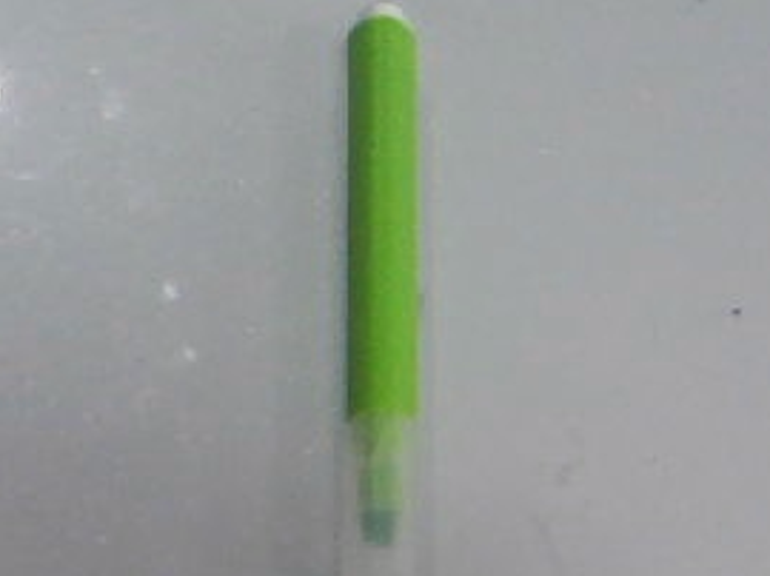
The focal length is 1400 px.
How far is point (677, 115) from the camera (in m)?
0.330
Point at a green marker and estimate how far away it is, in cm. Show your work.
Pixel: (386, 55)
Edge pixels: (382, 7), (382, 546)
Size in pixels = 546 - 7 = 539 px
Real size ~ 12.4 cm
Distance = focal length * real size / size in pixels = 1400 * 12.4 / 539 = 32.2 cm
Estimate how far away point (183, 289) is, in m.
0.316
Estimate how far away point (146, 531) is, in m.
0.301
